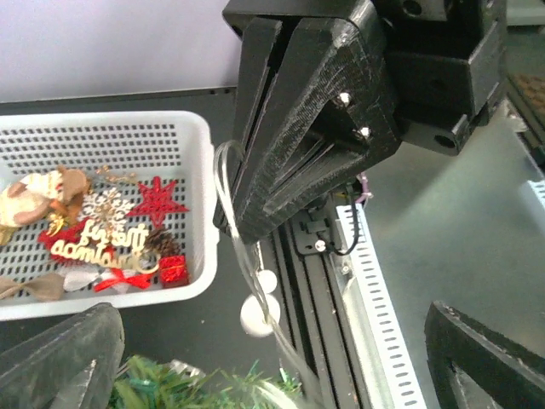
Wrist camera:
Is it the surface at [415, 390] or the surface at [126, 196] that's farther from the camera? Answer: My answer is the surface at [126, 196].
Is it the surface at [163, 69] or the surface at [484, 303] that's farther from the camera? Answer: My answer is the surface at [163, 69].
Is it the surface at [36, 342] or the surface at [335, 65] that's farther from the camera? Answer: My answer is the surface at [335, 65].
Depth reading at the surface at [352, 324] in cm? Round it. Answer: That's 46 cm.
